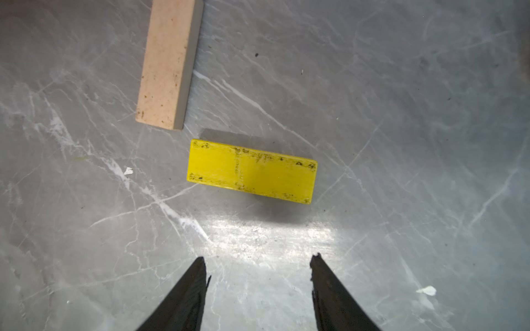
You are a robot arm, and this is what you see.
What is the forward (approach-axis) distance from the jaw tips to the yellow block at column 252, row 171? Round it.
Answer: 5 cm
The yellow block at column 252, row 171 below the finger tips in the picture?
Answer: no
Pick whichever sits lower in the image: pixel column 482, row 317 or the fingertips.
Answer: pixel column 482, row 317
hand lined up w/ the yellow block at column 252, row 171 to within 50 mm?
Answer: yes
